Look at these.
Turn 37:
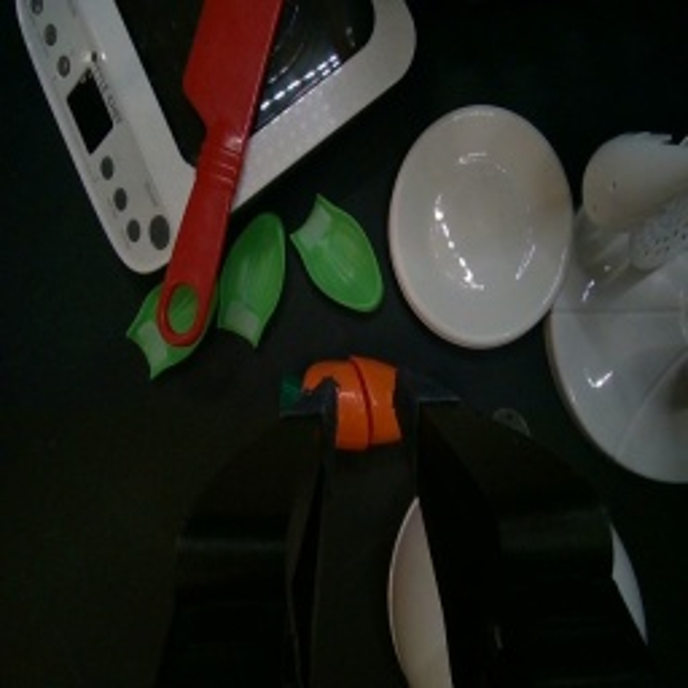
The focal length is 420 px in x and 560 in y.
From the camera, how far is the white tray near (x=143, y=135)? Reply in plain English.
The estimated depth of the white tray near (x=143, y=135) from the camera is 227 mm.

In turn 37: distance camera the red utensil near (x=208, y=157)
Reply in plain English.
The camera's distance to the red utensil near (x=208, y=157) comes out to 215 mm.

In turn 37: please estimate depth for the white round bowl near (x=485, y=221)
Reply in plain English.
Relative to the camera, the white round bowl near (x=485, y=221) sits at a depth of 228 mm.

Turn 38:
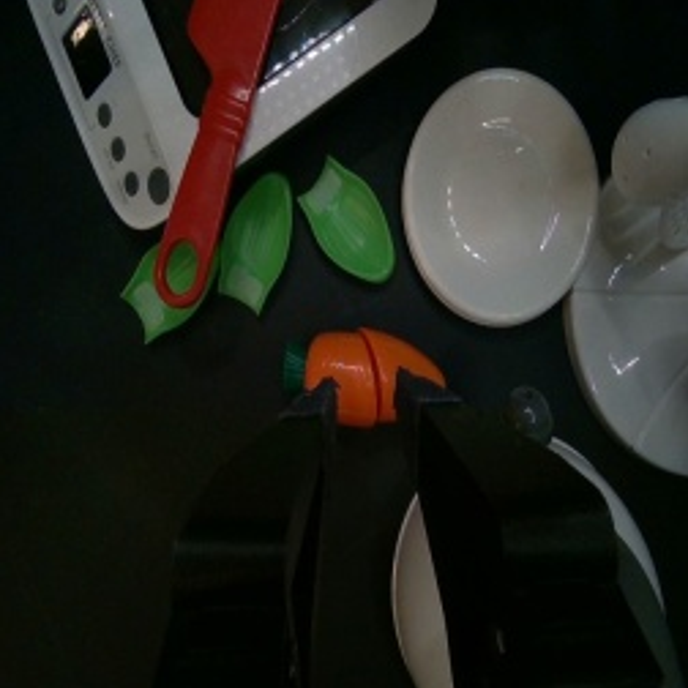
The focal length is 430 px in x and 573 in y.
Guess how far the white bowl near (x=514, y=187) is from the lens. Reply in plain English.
In this image, the depth of the white bowl near (x=514, y=187) is roughly 218 mm.

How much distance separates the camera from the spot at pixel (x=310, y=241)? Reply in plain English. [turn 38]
Looking through the camera, the spot at pixel (x=310, y=241) is about 237 mm away.

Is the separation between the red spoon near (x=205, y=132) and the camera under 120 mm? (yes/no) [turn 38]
No

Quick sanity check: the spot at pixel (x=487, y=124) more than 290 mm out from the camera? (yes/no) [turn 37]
No

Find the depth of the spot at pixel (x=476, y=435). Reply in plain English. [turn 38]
Looking through the camera, the spot at pixel (x=476, y=435) is about 98 mm away.

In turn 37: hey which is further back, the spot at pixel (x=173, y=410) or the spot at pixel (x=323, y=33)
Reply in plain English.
Given the spot at pixel (x=173, y=410) and the spot at pixel (x=323, y=33), the farther one from the lens is the spot at pixel (x=173, y=410).

